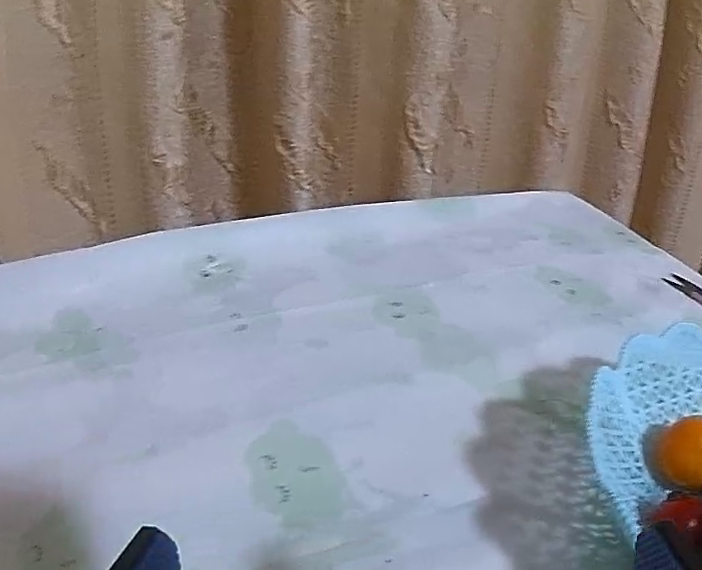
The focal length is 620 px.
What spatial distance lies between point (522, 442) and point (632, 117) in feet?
2.297

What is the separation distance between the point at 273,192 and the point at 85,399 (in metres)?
0.406

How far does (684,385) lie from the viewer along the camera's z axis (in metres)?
0.300

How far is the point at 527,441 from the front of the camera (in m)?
0.306

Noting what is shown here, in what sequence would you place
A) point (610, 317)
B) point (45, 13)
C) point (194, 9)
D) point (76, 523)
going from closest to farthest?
point (76, 523), point (610, 317), point (45, 13), point (194, 9)

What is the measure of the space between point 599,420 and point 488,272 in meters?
0.223

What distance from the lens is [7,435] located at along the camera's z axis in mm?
303

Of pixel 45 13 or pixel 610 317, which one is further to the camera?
pixel 45 13

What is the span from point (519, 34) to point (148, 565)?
2.729ft

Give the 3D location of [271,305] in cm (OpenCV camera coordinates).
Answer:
(-5.4, 1.3, 41.9)

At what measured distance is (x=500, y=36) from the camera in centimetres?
78.4

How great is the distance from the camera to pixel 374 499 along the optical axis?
0.892 ft

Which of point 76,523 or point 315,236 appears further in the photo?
point 315,236

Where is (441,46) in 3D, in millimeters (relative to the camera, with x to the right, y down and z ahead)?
(97, -272, 655)

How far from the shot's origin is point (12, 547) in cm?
23.7

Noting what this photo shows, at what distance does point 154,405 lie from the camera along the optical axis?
0.328 m

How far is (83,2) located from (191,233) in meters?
0.309

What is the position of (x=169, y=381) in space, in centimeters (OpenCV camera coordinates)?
(-10.7, 5.4, 34.7)

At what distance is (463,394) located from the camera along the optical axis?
33.9cm

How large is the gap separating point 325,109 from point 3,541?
24.60 inches

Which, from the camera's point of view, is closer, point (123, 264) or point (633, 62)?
point (123, 264)

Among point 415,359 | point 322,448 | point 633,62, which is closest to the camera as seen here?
point 322,448

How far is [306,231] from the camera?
49.3cm
